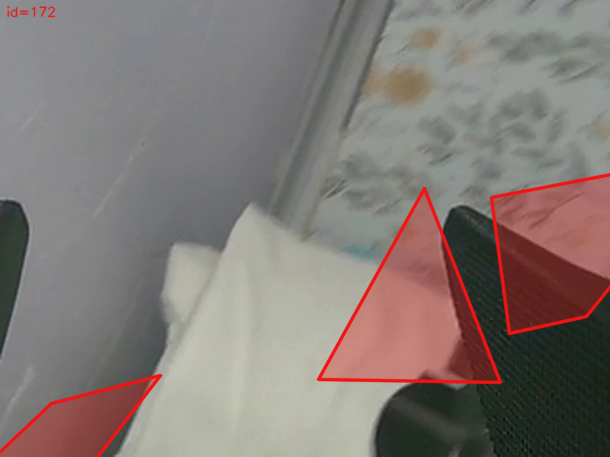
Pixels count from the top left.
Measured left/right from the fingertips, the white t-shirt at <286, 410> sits 2.4 cm to the right.
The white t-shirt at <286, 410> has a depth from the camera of 32.5 cm.
